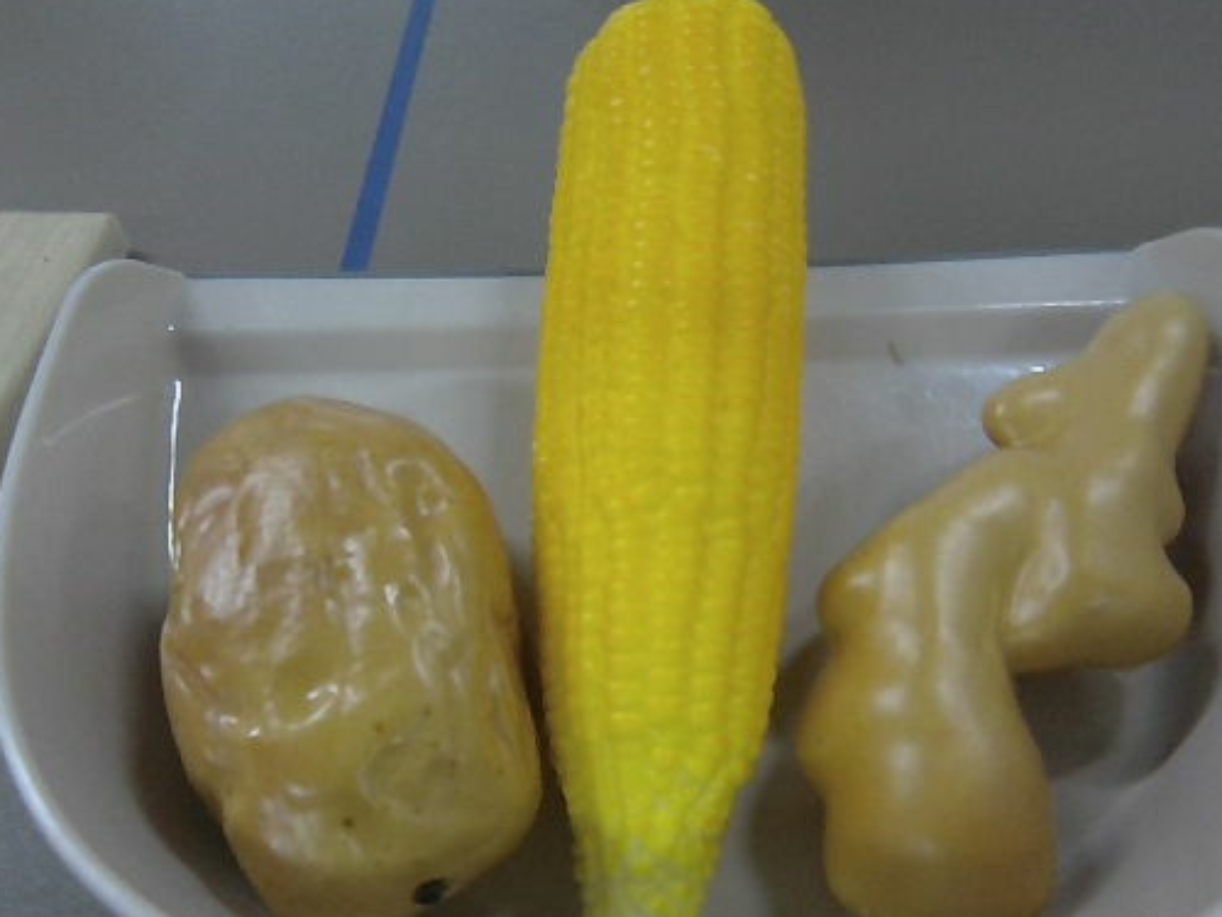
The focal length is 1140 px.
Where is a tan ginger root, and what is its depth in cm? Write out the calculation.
Location: (1032, 566)
Edge pixels: (875, 535), (1130, 665)
Span in pixels = √((1130 − 875)² + (665 − 535)²) = 286 px
True span ≈ 5.4 cm
Depth = focal length × true span ÷ span in pixels = 1140 × 5.4 ÷ 286 = 21.5 cm
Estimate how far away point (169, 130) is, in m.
0.474
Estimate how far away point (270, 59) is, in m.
0.506
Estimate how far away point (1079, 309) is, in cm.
27.9
